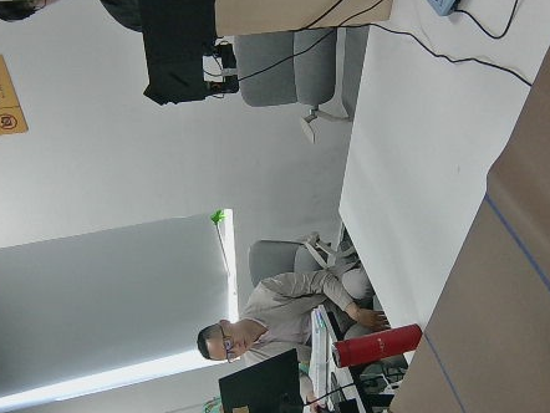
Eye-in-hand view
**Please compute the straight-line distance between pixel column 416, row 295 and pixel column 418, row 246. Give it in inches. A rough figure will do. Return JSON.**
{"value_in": 5}

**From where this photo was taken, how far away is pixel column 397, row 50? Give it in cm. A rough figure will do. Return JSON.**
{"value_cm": 129}

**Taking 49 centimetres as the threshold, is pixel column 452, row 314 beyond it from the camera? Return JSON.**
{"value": true}

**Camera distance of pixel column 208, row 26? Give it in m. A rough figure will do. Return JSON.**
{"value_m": 1.23}

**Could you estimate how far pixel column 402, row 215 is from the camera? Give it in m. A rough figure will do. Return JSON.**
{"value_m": 1.41}

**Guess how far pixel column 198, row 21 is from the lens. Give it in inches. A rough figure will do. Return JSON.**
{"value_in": 48}

